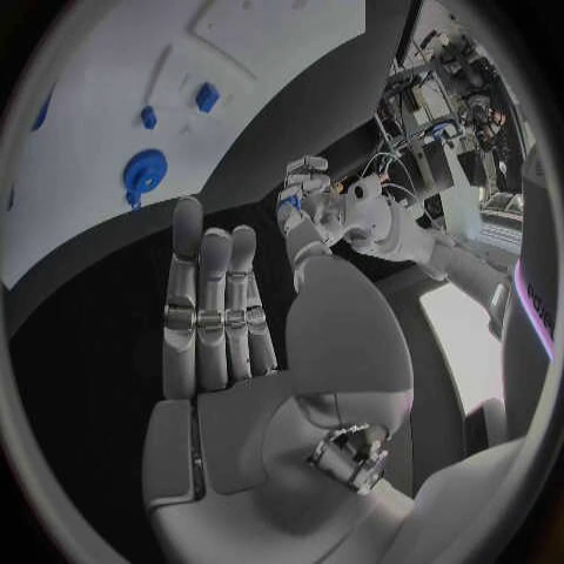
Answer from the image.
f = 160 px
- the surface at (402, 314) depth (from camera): 201.1 cm
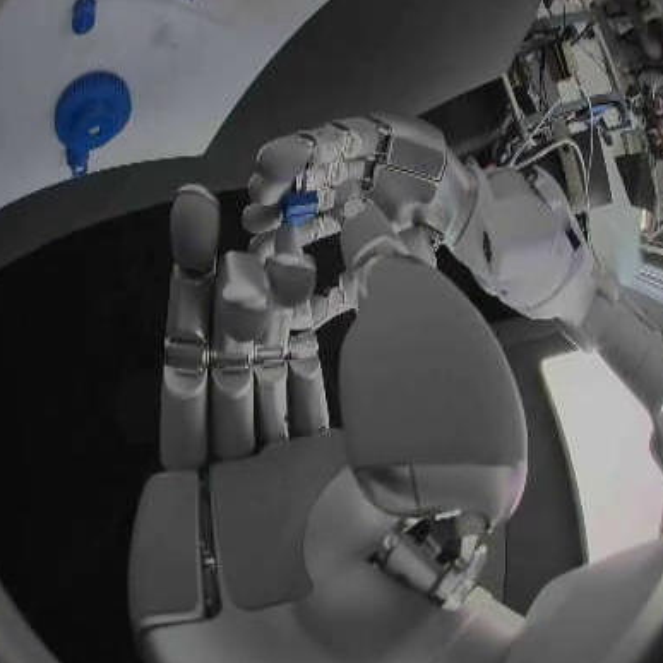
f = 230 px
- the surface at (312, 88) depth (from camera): 22.6 cm
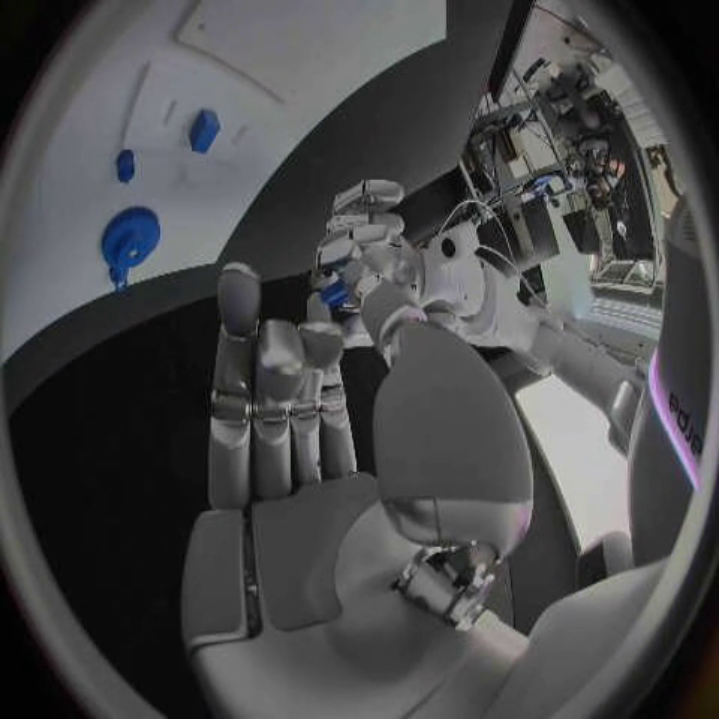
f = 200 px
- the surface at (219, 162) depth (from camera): 12.3 cm
